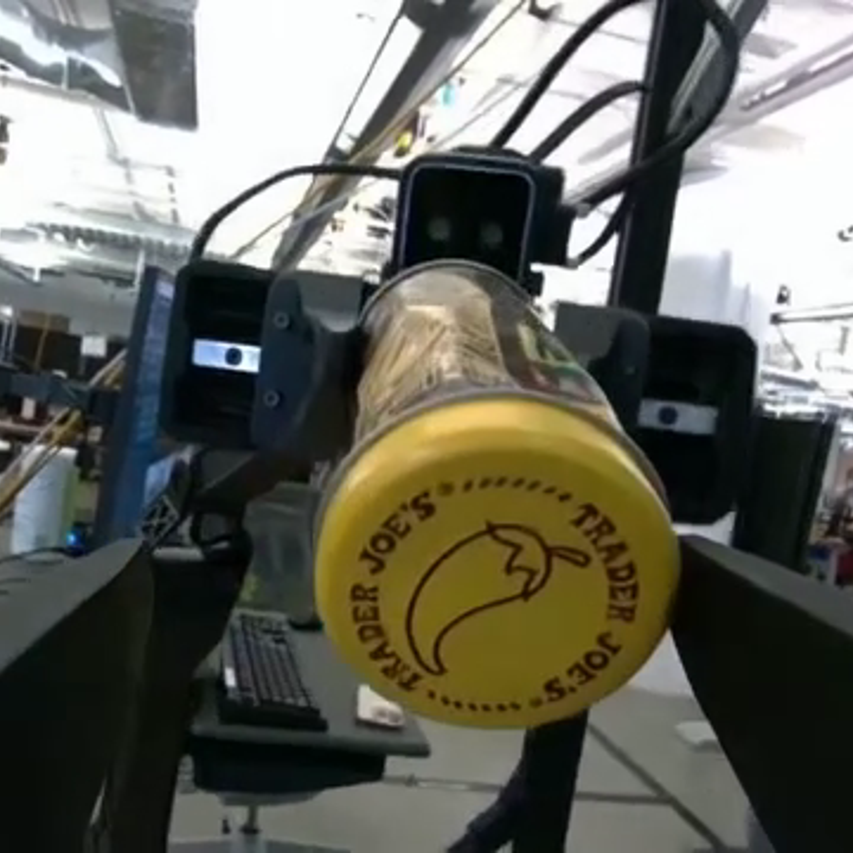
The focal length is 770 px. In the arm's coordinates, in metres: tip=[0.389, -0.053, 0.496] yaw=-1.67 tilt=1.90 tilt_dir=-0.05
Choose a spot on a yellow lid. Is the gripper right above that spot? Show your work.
Yellow lid: at (494, 565)
Where the gripper would land: (409, 568)
Error right in the image ≈ 0.009 m
Error up in the image ≈ -0.011 m
Image right, in the arm's axes = (cos(yaw), sin(yaw)) = (cos(-1.67), sin(-1.67)) = (-0.099, -0.995)
Image up, in the arm's axes = (-sin(yaw), cos(yaw)) = (0.995, -0.099)
Move = error right × image right + error up × image up = 0.009 × (-0.099, -0.995) + (-0.011) × (0.995, -0.099) = (-0.012, -0.008) m
Target = tip + move = (0.389, -0.053) + (-0.012, -0.008) = (0.377, -0.061) m
Length of the move = √((-0.012)² + (-0.008)²) = 0.014 m
Lined up (within 0.02 m)? 0.014 < 0.02, so yes
